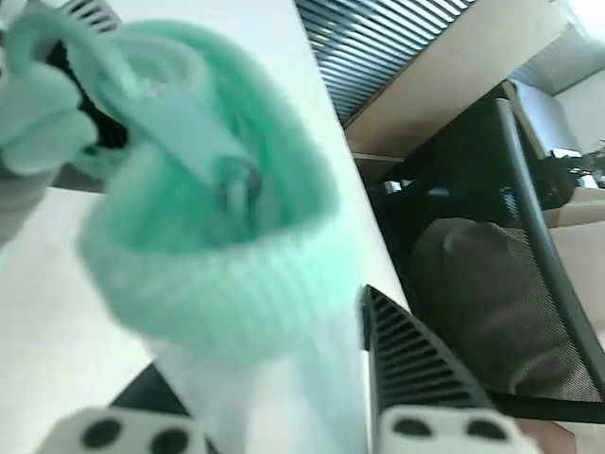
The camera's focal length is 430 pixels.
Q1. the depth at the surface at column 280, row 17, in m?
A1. It's 0.648 m away.

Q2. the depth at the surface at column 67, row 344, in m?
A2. It's 0.304 m away.

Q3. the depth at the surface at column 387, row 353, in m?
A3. It's 0.100 m away.

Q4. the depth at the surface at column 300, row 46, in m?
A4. It's 0.653 m away.

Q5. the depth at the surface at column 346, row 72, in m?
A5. It's 1.161 m away.

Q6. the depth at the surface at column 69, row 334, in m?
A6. It's 0.307 m away.

